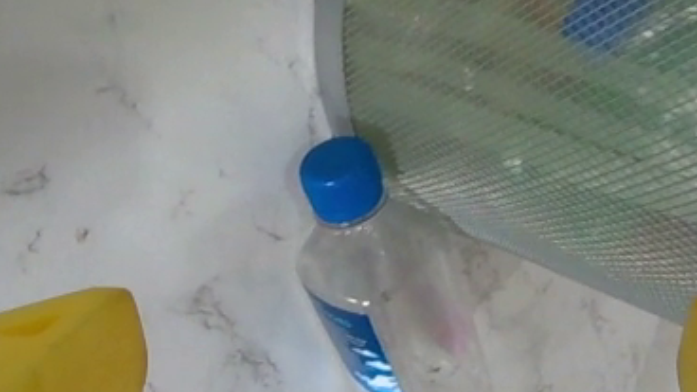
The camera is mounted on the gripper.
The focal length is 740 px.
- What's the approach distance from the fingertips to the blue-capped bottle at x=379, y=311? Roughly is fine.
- 14 centimeters forward.
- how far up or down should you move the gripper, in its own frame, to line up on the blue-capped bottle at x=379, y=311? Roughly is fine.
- It's 14 centimeters down in the gripper's frame.
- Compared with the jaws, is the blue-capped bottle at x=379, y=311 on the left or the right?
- It's left for the blue-capped bottle at x=379, y=311.
